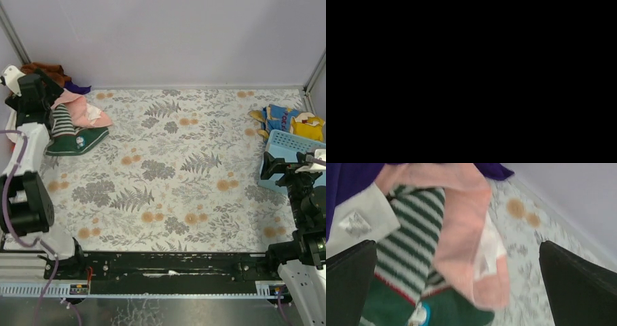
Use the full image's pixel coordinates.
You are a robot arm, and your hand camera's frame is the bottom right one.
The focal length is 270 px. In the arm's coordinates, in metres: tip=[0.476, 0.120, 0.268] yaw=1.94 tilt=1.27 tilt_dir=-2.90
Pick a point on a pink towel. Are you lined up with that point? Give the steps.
Pink towel: pixel (465, 216)
Spot straight below the gripper: (394, 284)
Error right in the image ≈ 0.100 m
Error up in the image ≈ 0.108 m
Image right, in the arm's axes = (cos(yaw), sin(yaw)) = (cos(1.94), sin(1.94)) = (-0.361, 0.933)
Image up, in the arm's axes = (-sin(yaw), cos(yaw)) = (-0.933, -0.361)
Move = error right · image right + error up · image up = 0.100 · (-0.361, 0.933) + 0.108 · (-0.933, -0.361) = (-0.137, 0.054) m
New position = tip + move = (0.476, 0.120) + (-0.137, 0.054) = (0.339, 0.174) m
Distance to move = √((-0.137)² + 0.054²) = 0.147 m
Lined up (within 0.02 m)? 0.147 ≥ 0.02, so no
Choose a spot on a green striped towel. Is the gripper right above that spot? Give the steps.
Green striped towel: pixel (410, 241)
Spot straight below the gripper: (394, 284)
Error right in the image ≈ 0.012 m
Error up in the image ≈ 0.051 m
Image right, in the arm's axes = (cos(yaw), sin(yaw)) = (cos(1.94), sin(1.94)) = (-0.361, 0.933)
Image up, in the arm's axes = (-sin(yaw), cos(yaw)) = (-0.933, -0.361)
Move = error right · image right + error up · image up = 0.012 · (-0.361, 0.933) + 0.051 · (-0.933, -0.361) = (-0.052, -0.007) m
New position = tip + move = (0.476, 0.120) + (-0.052, -0.007) = (0.424, 0.113) m
Distance to move = √((-0.052)² + (-0.007)²) = 0.052 m
Lined up (within 0.02 m)? 0.052 ≥ 0.02, so no
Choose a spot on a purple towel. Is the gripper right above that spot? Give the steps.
Purple towel: pixel (338, 165)
Spot straight below the gripper: (394, 284)
Error right in the image ≈ -0.077 m
Error up in the image ≈ 0.101 m
Image right, in the arm's axes = (cos(yaw), sin(yaw)) = (cos(1.94), sin(1.94)) = (-0.361, 0.933)
Image up, in the arm's axes = (-sin(yaw), cos(yaw)) = (-0.933, -0.361)
Move = error right · image right + error up · image up = -0.077 · (-0.361, 0.933) + 0.101 · (-0.933, -0.361) = (-0.066, -0.108) m
New position = tip + move = (0.476, 0.120) + (-0.066, -0.108) = (0.410, 0.012) m
Distance to move = √((-0.066)² + (-0.108)²) = 0.127 m
Lined up (within 0.02 m)? 0.127 ≥ 0.02, so no
